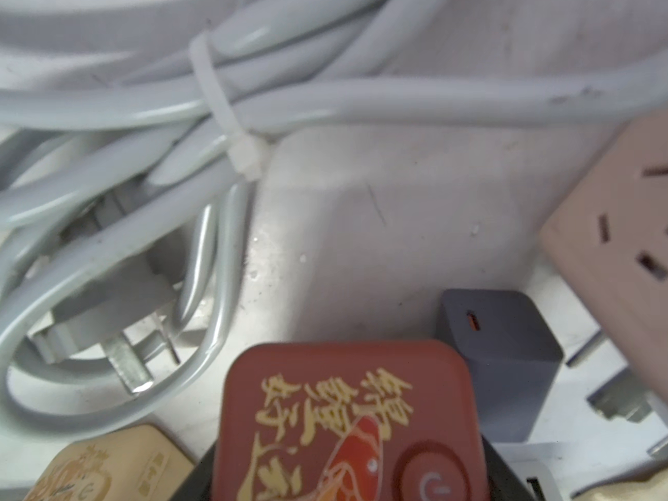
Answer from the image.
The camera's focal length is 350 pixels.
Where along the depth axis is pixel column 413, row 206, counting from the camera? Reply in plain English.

Relative to the camera, pixel column 413, row 206 sits at a depth of 3.7 inches.

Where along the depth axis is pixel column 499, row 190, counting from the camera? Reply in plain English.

Relative to the camera, pixel column 499, row 190 sits at a depth of 3.6 inches.

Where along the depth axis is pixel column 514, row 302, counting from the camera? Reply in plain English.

Relative to the camera, pixel column 514, row 302 sits at a depth of 4.0 inches.

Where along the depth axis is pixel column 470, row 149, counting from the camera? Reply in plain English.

Relative to the camera, pixel column 470, row 149 sits at a depth of 3.4 inches.

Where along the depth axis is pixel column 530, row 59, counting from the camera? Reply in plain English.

Relative to the camera, pixel column 530, row 59 sits at a depth of 2.9 inches.

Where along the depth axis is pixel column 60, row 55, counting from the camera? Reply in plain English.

Relative to the camera, pixel column 60, row 55 sits at a depth of 3.3 inches.

